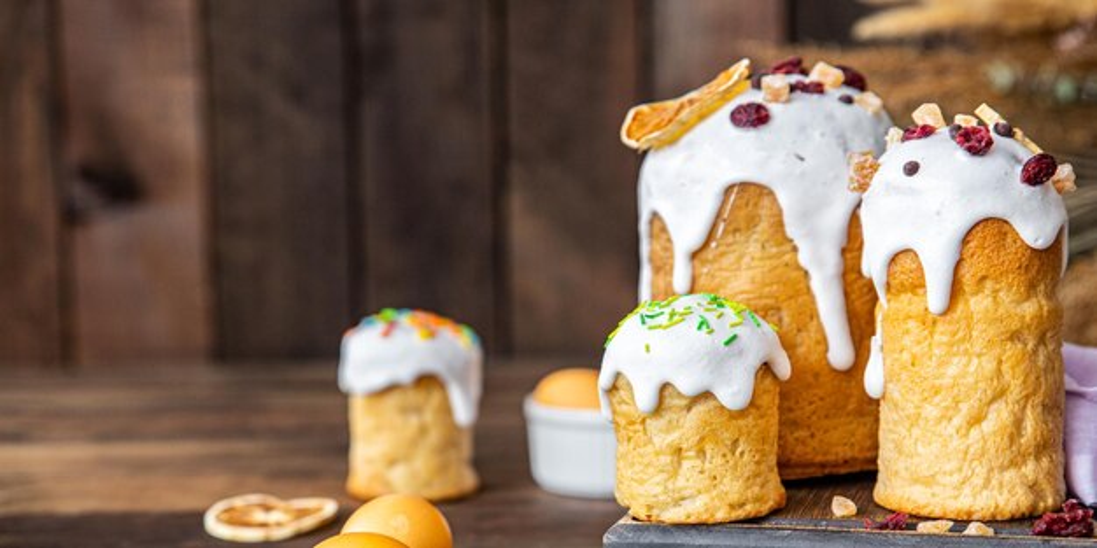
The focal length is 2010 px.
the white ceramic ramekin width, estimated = 69 millimetres
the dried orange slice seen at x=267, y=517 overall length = 68 millimetres
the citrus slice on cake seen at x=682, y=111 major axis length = 68 millimetres
